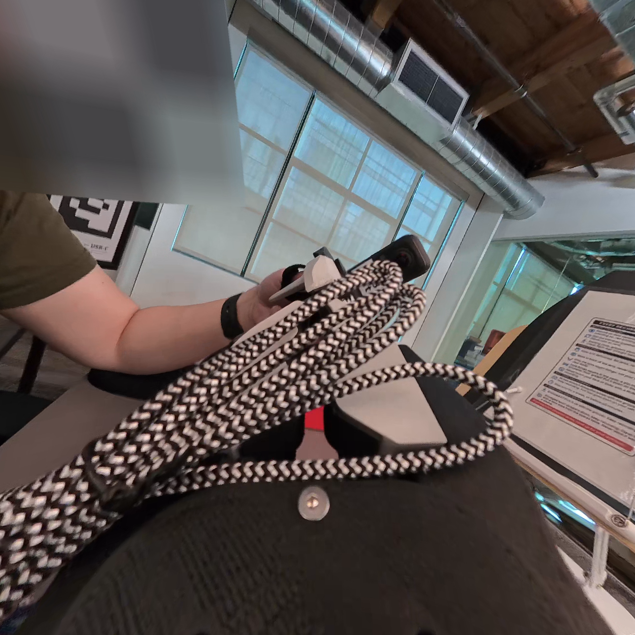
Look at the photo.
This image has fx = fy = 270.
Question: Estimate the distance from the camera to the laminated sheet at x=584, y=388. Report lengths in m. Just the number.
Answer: 0.389

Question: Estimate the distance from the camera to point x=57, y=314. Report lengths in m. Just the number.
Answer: 0.318

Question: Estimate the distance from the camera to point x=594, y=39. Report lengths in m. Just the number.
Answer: 1.735

